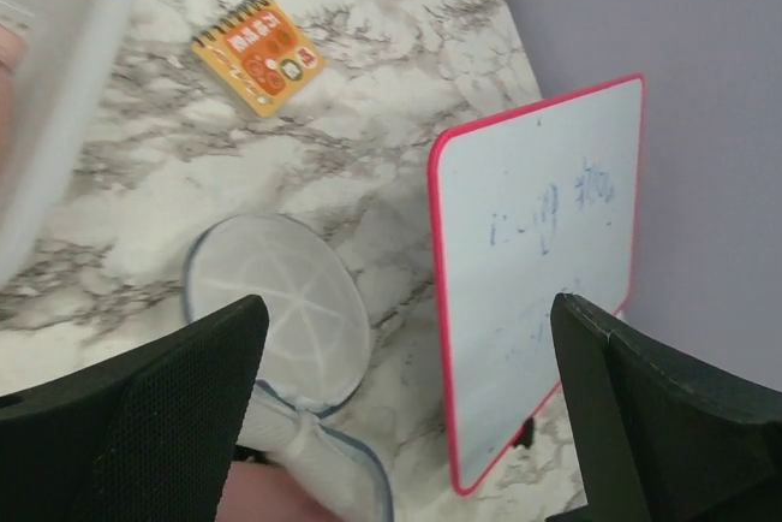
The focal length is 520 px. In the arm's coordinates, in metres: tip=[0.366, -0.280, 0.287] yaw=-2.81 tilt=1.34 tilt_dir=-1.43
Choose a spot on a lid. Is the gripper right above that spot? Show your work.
Lid: pixel (261, 256)
Where the gripper would land: (154, 392)
Offset right in the picture ≈ 0.059 m
Offset up in the picture ≈ 0.109 m
Picture right, in the arm's axes = (cos(yaw), sin(yaw)) = (cos(-2.81), sin(-2.81)) = (-0.946, -0.326)
Picture up, in the arm's axes = (-sin(yaw), cos(yaw)) = (0.326, -0.946)
Move = offset right * picture right + offset up * picture up = 0.059 * (-0.946, -0.326) + 0.109 * (0.326, -0.946) = (-0.020, -0.122) m
Target = tip + move = (0.366, -0.280) + (-0.020, -0.122) = (0.346, -0.402) m
Distance to move = sqrt((-0.020)^2 + (-0.122)^2) = 0.124 m
Lined up (within 0.02 m)? 0.124 >= 0.02, so no
